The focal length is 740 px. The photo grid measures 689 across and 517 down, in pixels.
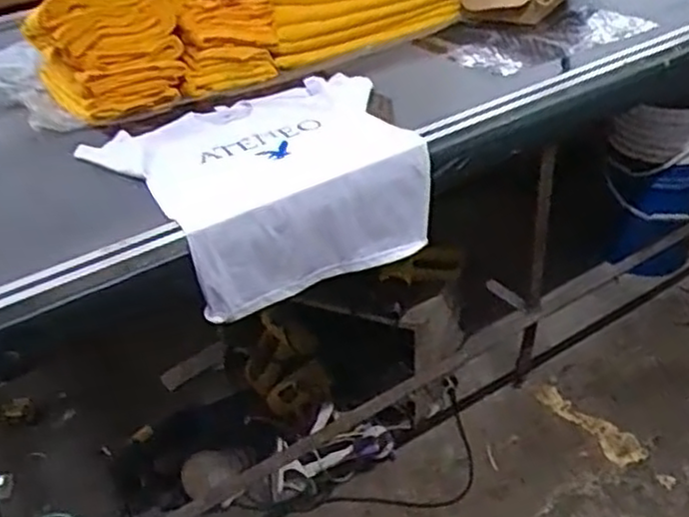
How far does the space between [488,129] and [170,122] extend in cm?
65.8

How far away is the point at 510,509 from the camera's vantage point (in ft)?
5.349

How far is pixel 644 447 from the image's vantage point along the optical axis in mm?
1728

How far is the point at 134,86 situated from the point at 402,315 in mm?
785

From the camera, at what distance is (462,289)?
1844mm

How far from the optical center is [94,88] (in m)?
1.557

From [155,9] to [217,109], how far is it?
24.3 centimetres

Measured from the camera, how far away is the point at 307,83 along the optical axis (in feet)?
5.188

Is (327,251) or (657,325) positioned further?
(657,325)

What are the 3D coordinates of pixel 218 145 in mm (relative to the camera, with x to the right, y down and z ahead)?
(-246, -220, 1430)

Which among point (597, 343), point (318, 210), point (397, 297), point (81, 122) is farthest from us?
point (597, 343)

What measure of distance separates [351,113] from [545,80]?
42.7 cm

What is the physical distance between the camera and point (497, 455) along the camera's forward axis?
68.87 inches

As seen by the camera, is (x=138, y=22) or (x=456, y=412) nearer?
(x=138, y=22)

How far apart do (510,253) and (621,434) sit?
509mm

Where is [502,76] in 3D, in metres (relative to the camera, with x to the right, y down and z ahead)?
(0.348, -0.400, 1.616)

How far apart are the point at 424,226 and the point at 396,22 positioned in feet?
2.506

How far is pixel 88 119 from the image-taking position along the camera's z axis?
1583mm

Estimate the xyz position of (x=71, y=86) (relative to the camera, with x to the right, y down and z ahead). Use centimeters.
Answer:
(-59.3, -37.4, 159.8)

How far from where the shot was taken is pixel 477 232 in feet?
6.263

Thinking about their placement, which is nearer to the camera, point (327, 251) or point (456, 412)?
point (327, 251)

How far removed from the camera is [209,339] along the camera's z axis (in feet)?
6.558

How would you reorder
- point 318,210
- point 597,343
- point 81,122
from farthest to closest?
point 597,343 → point 81,122 → point 318,210
